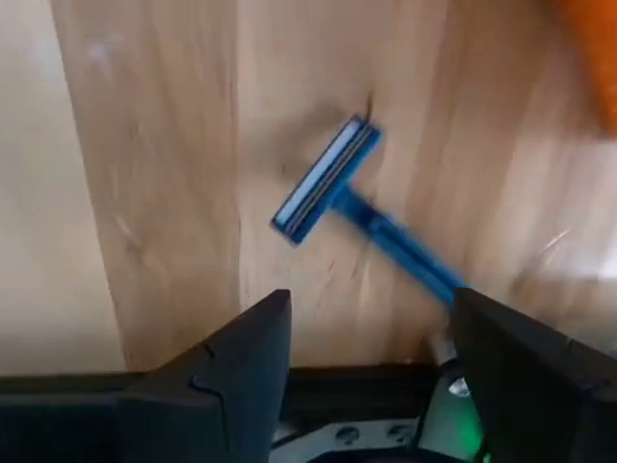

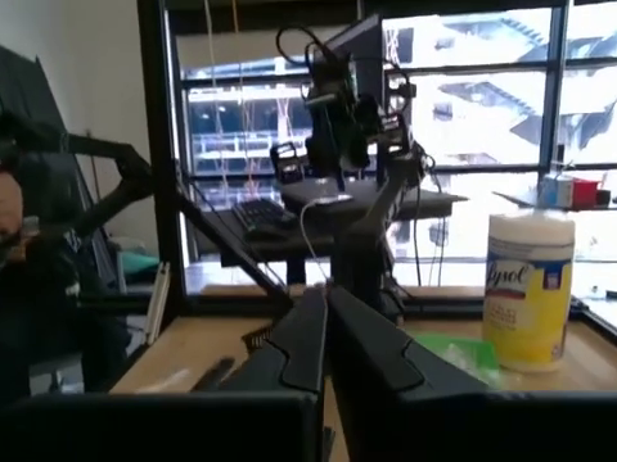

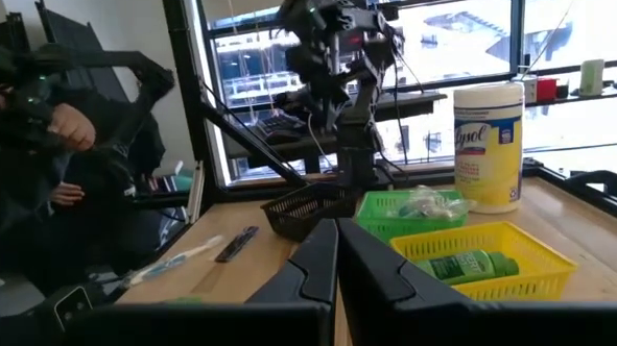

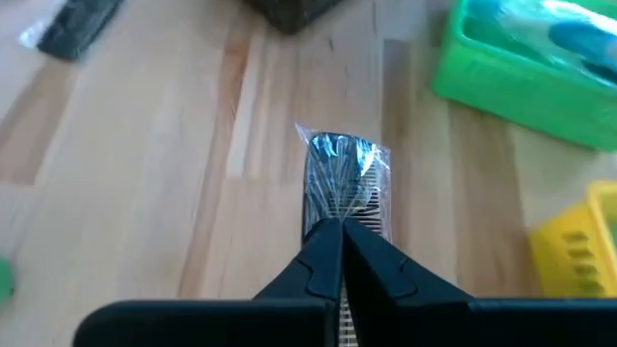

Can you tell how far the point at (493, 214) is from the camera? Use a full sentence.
The image puts the point at (493, 214) at a depth of 19 cm.
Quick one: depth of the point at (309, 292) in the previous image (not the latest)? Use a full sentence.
In camera coordinates, the point at (309, 292) in the previous image (not the latest) has a depth of 6 cm.
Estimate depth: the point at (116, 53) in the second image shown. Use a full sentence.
The point at (116, 53) in the second image shown has a depth from the camera of 291 cm.
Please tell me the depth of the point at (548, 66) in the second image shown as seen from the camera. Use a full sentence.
Seen from the camera, the point at (548, 66) in the second image shown lies at a depth of 315 cm.
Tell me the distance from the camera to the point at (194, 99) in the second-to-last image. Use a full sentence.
The image puts the point at (194, 99) in the second-to-last image at a depth of 74 cm.
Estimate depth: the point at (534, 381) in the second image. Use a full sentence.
The point at (534, 381) in the second image appears at a camera distance of 56 cm.
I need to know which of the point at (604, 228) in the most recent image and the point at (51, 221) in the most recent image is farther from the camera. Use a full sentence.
Looking at the point at (604, 228) in the most recent image and the point at (51, 221) in the most recent image, the one further back is the point at (51, 221) in the most recent image.
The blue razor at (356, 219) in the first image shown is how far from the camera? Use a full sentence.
From the lens, the blue razor at (356, 219) in the first image shown is about 14 cm away.
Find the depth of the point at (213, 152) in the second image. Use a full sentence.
The distance between the camera and the point at (213, 152) in the second image comes out to 337 cm.
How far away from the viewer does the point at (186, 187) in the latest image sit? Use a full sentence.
The camera depth at the point at (186, 187) in the latest image is 17 cm.
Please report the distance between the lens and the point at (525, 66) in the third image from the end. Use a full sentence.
Measured from the camera, the point at (525, 66) in the third image from the end is 316 cm away.
